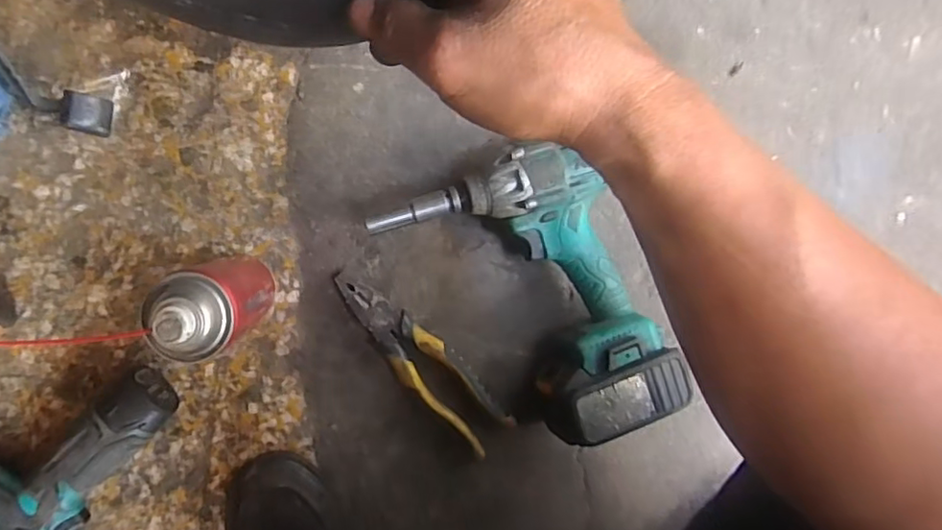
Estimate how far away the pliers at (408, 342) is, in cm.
51.2
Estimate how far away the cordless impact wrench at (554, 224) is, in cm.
49.9
